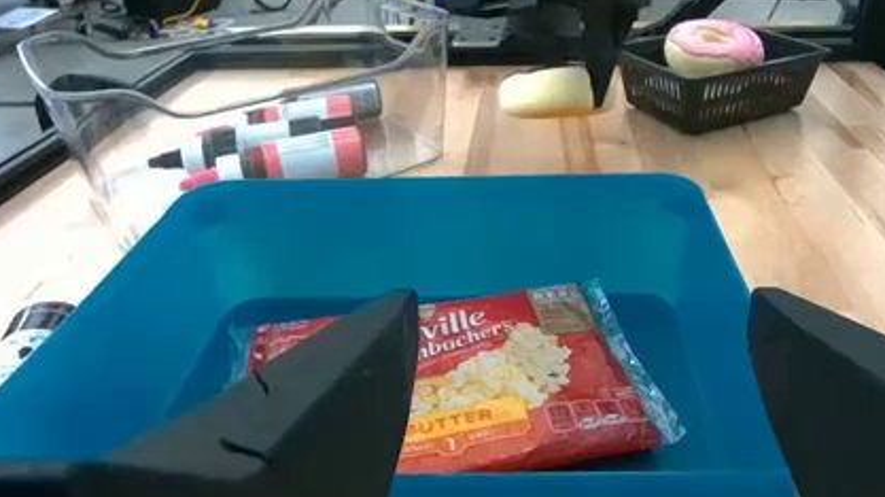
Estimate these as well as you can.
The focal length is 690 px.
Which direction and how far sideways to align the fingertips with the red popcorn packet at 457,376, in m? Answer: Something like 0.039 m left.
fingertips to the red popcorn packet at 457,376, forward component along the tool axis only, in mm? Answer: Approx. 148 mm.
